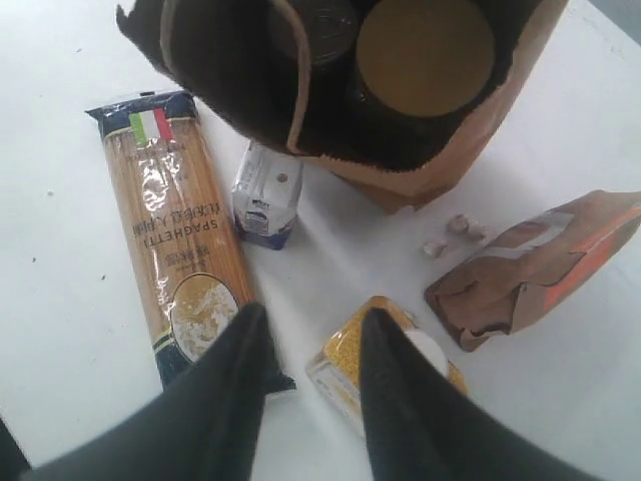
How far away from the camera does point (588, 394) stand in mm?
418

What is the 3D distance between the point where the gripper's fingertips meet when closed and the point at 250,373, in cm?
3.6

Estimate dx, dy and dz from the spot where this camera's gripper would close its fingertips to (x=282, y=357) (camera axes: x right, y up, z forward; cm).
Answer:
(-2.9, -8.2, 28.6)

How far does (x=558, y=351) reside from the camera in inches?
16.97

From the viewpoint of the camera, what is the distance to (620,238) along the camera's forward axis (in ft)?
1.063

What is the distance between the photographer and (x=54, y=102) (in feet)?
1.534

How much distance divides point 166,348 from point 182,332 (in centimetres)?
1.5

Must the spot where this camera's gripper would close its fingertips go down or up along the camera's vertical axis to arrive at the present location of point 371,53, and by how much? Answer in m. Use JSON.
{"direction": "up", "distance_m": 0.116}

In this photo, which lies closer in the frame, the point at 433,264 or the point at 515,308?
the point at 515,308

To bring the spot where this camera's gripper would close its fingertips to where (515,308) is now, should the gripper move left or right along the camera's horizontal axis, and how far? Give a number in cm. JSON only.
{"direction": "right", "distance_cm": 12.8}

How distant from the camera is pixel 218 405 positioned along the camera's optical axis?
74 mm

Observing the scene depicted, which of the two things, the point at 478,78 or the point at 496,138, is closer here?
the point at 478,78

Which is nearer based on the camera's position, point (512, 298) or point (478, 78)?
point (478, 78)

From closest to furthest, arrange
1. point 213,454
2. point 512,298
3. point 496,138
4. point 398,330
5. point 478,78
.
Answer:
1. point 213,454
2. point 398,330
3. point 478,78
4. point 512,298
5. point 496,138

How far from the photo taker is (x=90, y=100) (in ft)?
1.551

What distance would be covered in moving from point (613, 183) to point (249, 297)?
38.6cm

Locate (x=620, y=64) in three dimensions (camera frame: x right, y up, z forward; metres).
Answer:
(0.350, 0.178, 0.579)

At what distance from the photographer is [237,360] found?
0.290ft

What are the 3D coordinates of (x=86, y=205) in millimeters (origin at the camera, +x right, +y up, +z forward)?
(-199, 10, 427)

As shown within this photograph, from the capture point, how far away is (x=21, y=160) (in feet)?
1.442

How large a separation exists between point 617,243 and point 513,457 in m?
0.309

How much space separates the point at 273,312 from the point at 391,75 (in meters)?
0.237

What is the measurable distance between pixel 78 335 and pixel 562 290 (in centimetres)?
34.8

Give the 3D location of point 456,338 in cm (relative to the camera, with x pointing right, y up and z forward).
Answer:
(11.7, -10.3, 42.6)

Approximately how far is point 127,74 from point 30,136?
106mm

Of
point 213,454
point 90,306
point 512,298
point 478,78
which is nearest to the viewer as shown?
point 213,454

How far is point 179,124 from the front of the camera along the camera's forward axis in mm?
434
